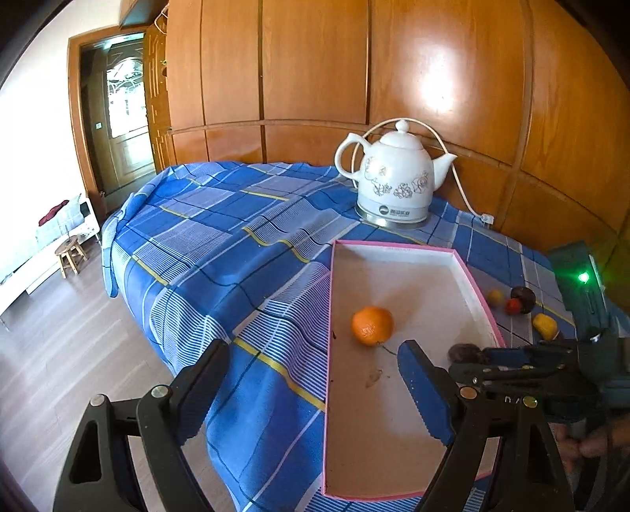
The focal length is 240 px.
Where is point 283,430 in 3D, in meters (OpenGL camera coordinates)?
(-0.024, -0.129, -0.170)

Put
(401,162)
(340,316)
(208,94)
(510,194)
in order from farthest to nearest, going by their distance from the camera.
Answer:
(208,94) → (510,194) → (401,162) → (340,316)

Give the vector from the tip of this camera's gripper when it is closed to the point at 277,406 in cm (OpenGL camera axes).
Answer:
(-3.0, -7.6, -5.0)

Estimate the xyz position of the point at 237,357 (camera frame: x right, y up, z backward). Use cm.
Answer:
(-7.7, -8.4, -22.7)

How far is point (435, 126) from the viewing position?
1.420ft

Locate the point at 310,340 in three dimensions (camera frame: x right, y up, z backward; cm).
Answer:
(-0.3, -6.7, -24.1)

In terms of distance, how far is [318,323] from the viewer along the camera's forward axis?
0.256 m

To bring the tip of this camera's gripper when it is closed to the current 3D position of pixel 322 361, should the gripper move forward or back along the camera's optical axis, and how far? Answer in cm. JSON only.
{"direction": "forward", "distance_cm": 9.3}

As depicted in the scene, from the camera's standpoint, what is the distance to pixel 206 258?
1.085 ft

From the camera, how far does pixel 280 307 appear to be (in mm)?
267

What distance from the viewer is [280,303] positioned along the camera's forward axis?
0.273 m

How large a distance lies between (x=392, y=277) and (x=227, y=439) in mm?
275

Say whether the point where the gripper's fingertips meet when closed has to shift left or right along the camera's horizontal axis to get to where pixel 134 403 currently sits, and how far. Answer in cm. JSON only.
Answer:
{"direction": "left", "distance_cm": 6.5}

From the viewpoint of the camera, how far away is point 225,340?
234 mm

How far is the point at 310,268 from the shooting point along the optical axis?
32.6 centimetres

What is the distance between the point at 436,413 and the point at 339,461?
0.422 ft

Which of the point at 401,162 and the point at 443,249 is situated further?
the point at 401,162

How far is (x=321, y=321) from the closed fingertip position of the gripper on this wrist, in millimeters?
130

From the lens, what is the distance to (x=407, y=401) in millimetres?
185

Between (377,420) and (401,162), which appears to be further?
(401,162)

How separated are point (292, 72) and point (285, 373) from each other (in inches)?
30.08

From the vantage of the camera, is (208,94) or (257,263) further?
(208,94)

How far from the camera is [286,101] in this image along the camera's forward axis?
0.604 meters

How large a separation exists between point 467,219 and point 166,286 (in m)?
0.622

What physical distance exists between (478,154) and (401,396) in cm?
53.8

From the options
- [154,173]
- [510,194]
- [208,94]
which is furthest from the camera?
[154,173]

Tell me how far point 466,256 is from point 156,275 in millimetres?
516
